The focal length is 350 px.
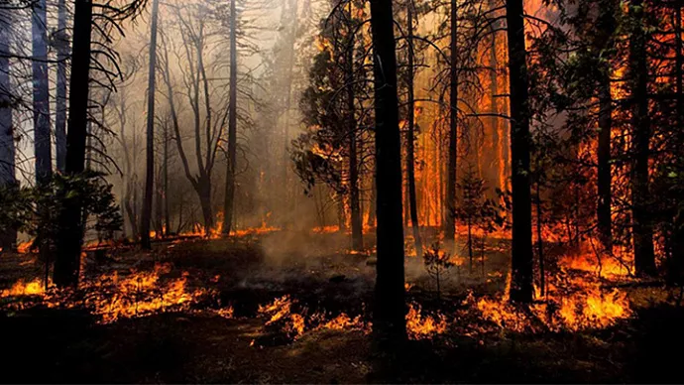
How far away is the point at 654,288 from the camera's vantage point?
30.3 feet

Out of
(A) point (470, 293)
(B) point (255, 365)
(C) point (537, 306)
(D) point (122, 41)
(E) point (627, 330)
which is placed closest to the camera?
(B) point (255, 365)

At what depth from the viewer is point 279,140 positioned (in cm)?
4119

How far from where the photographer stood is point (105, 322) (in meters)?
6.63

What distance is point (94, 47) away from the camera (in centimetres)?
2819

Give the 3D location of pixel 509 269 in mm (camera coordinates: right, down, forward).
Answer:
(6158, 2832, 12766)

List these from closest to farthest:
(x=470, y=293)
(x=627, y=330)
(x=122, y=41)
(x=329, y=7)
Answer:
1. (x=627, y=330)
2. (x=470, y=293)
3. (x=329, y=7)
4. (x=122, y=41)

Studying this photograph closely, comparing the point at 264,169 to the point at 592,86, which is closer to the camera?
the point at 592,86

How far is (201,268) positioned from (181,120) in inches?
1374

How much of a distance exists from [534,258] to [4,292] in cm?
1497

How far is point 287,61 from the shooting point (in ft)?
124

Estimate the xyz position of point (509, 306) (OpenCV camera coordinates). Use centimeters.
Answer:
(400, 272, 829)

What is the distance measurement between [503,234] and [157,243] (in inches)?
806

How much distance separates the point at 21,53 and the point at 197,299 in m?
15.8

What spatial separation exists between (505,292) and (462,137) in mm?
4622

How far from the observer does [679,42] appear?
276 inches

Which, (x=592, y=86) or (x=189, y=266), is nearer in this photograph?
(x=592, y=86)

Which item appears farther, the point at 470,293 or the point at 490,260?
the point at 490,260

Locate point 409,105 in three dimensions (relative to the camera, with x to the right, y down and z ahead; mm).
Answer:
(2684, -3429, 13688)

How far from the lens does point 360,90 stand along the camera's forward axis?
7055mm

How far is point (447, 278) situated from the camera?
11.7 m

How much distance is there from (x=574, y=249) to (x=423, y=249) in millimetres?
6097

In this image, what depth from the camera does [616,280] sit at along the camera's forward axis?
33.9 ft
